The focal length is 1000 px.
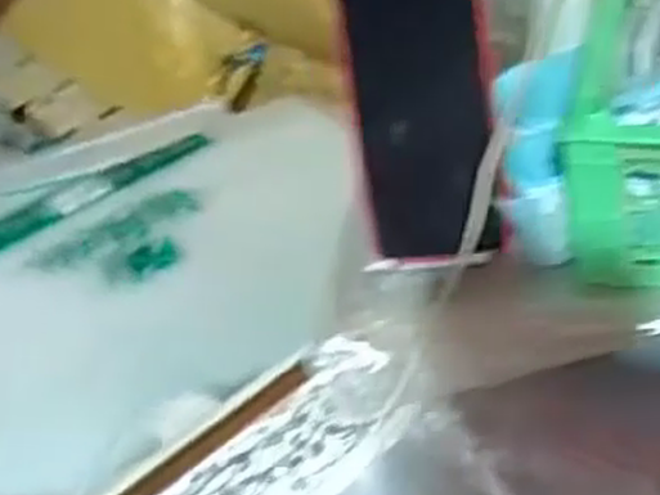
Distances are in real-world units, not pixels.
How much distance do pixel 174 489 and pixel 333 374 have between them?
103mm

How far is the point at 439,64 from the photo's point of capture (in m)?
0.516

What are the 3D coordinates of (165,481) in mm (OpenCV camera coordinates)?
(-78, 116, 510)

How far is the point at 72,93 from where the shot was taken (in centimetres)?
178.7

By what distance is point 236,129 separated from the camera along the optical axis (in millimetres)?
1089

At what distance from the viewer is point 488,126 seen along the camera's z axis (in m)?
0.520

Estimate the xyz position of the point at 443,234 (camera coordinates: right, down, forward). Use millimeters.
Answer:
(60, -6, 523)

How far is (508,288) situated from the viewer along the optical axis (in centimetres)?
54.4

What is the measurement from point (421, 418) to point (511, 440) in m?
0.059

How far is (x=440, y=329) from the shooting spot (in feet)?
1.796

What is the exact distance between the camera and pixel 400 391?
1.803ft

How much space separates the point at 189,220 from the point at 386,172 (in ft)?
1.593

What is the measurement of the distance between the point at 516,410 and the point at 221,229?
0.447 m

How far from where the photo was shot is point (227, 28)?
1588 mm

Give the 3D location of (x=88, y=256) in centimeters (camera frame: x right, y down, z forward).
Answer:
(-21.0, 1.3, 98.7)

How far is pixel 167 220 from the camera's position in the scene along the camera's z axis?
1.002 metres
